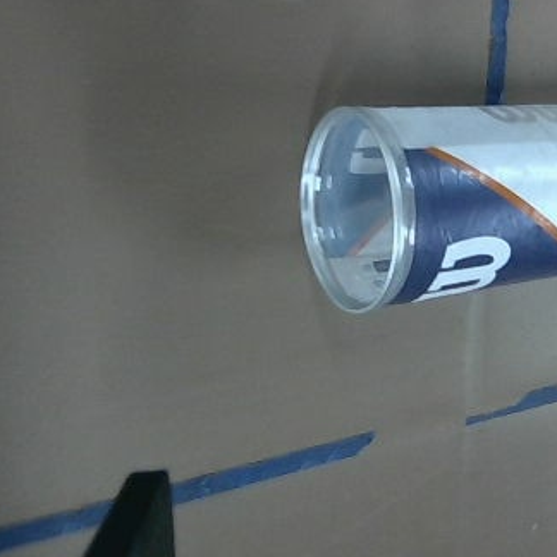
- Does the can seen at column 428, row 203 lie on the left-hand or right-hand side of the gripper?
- right
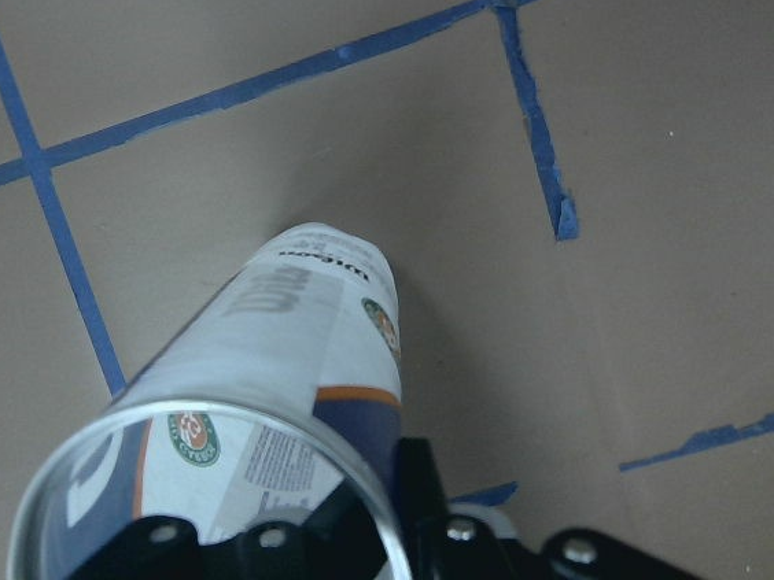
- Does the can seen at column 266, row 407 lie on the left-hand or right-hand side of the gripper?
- left
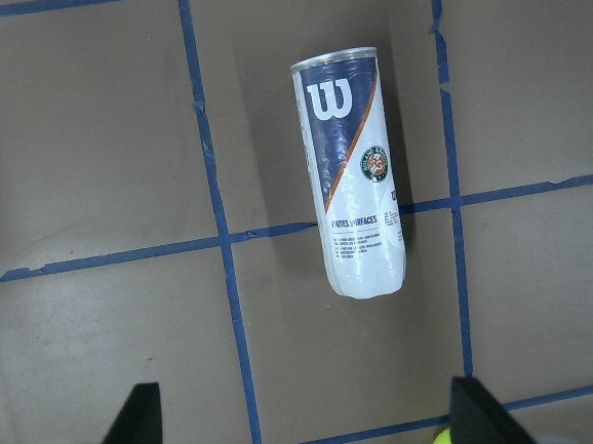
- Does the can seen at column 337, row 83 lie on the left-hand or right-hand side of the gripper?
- right
